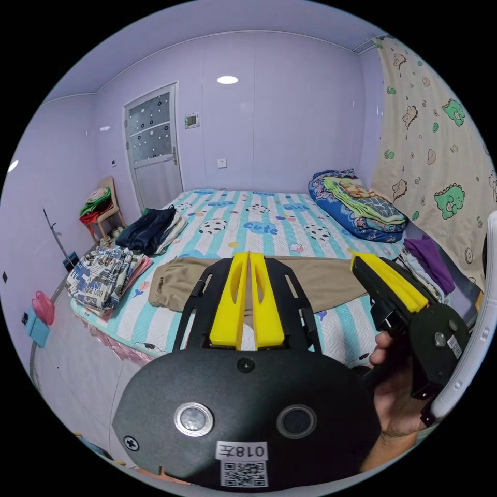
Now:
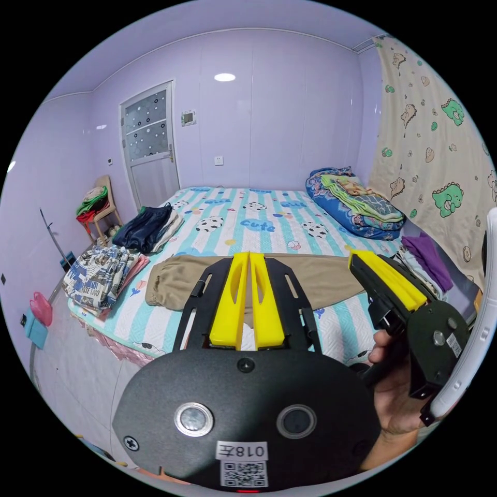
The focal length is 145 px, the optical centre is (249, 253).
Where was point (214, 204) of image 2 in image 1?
[217, 207]
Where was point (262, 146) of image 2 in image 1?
[265, 149]
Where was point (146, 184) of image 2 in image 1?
[149, 186]
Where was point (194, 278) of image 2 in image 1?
[196, 279]
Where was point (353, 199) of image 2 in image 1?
[356, 202]
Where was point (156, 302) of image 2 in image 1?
[159, 303]
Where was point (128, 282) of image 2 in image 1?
[132, 283]
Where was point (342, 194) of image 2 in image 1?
[344, 197]
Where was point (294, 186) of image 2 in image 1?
[297, 188]
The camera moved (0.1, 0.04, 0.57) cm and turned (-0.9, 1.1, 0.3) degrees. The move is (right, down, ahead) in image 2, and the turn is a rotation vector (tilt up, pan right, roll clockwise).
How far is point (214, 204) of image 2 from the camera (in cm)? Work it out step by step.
Match in image 1: (217, 207)
Lens distortion: small
Without the rotation = (217, 207) rotated by (0.9, -1.1, -0.3) degrees = (214, 204)
Shift in x = 214 - 214 = 0 px, too small to triangulate
Depth ≈ 125.2 cm
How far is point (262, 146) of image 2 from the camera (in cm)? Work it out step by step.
Match in image 1: (265, 149)
Lens distortion: too large to triangulate
Depth ≈ 138.8 cm
